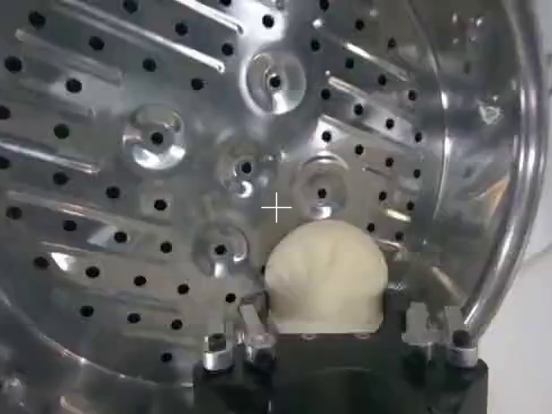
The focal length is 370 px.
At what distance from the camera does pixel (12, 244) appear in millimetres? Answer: roughly 202 mm
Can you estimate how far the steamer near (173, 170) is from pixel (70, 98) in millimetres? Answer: roughly 59 mm
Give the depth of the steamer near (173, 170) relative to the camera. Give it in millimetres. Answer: roughly 213 mm
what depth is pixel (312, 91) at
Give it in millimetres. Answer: roughly 223 mm
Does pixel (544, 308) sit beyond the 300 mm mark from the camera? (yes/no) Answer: yes
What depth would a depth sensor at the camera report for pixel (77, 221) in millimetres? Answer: roughly 207 mm
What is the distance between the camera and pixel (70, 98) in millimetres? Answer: roughly 193 mm
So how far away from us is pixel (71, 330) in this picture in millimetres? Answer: roughly 220 mm
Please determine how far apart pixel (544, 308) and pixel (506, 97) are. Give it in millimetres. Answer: roughly 349 mm
